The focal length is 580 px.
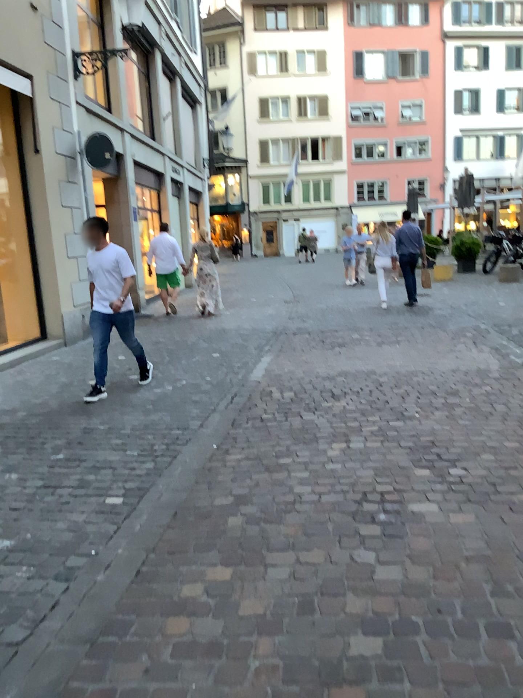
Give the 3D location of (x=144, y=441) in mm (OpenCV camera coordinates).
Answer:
(-813, 703, 4074)

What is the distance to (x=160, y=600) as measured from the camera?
222cm

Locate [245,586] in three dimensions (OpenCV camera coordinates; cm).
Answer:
(-6, 95, 226)

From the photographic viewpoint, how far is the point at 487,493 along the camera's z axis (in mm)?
2889

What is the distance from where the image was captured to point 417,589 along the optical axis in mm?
2146

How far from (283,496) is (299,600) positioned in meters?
0.92

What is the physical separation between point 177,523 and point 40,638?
2.95 feet

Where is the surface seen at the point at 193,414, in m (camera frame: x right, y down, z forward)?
(-0.53, 0.58, 4.64)

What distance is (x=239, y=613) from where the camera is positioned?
2.09 metres

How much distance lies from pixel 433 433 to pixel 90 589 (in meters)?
2.38

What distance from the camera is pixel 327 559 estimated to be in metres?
2.39

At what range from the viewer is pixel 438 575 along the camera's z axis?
2.22 m

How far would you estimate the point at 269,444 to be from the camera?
3.84 m

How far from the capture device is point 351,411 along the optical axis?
14.4 ft

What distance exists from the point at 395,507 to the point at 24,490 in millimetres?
2074

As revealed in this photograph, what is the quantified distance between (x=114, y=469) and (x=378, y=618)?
2081 millimetres

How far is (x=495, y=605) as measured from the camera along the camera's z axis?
2.04m

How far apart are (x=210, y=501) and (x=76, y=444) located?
1.41 meters
